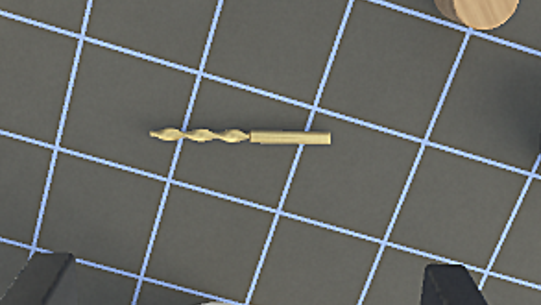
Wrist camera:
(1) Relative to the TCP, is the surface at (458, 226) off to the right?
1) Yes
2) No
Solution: 1)
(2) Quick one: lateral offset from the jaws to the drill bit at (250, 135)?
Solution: 0.3 cm to the left
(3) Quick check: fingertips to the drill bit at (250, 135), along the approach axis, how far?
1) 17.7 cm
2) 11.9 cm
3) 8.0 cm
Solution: 2)
